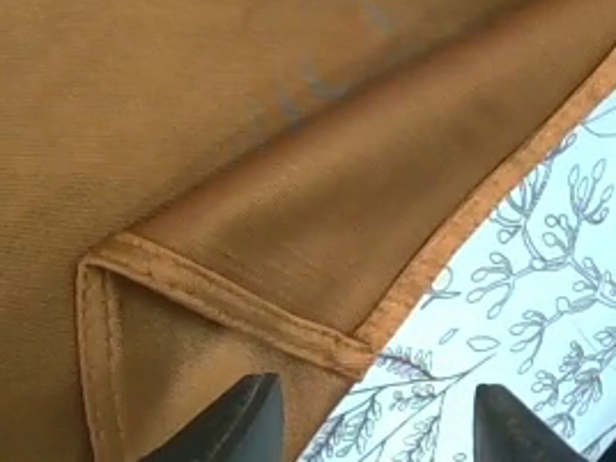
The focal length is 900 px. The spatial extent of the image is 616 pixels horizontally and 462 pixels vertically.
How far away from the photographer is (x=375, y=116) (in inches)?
7.44

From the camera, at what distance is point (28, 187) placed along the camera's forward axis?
15.7 cm

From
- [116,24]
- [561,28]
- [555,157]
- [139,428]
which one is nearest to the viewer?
[116,24]

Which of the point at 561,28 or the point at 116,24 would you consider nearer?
the point at 116,24

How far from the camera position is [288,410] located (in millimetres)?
194

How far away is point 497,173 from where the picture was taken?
20.1 cm

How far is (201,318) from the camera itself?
0.18m

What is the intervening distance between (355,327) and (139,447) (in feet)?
0.17

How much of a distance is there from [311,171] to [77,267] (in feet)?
0.17

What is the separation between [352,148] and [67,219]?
6.0 centimetres

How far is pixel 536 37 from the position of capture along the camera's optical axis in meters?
0.20

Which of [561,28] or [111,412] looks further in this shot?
[561,28]

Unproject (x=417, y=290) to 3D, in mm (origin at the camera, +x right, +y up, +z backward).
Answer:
(25, -14, -202)

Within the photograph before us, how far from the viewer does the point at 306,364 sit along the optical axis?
19.9 centimetres

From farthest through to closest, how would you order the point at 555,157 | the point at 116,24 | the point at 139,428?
the point at 555,157 > the point at 139,428 > the point at 116,24

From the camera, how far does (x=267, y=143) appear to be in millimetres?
180

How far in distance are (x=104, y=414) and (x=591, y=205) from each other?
0.457ft

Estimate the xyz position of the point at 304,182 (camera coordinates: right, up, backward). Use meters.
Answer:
(0.000, 0.010, -0.186)

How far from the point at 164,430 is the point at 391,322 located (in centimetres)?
5.5

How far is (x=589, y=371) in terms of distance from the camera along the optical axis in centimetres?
25.7

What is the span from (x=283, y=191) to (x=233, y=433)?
3.06 inches

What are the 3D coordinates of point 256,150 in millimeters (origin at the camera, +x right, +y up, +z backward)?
(-10, 15, -179)
